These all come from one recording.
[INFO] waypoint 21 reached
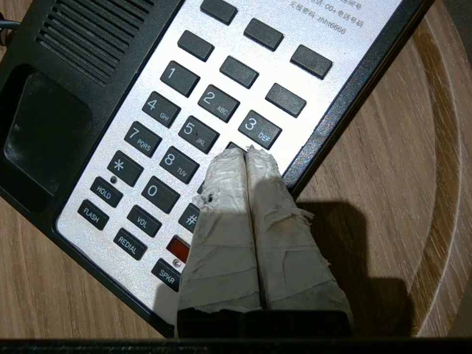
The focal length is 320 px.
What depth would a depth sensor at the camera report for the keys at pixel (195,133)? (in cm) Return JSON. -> {"value_cm": 12.7}
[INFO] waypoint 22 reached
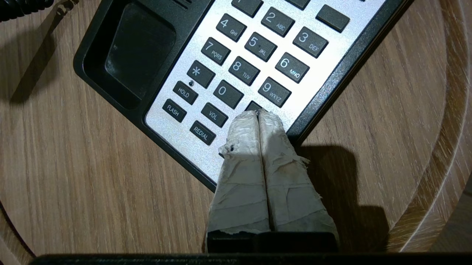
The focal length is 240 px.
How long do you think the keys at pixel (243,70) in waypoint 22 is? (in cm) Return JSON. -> {"value_cm": 1.4}
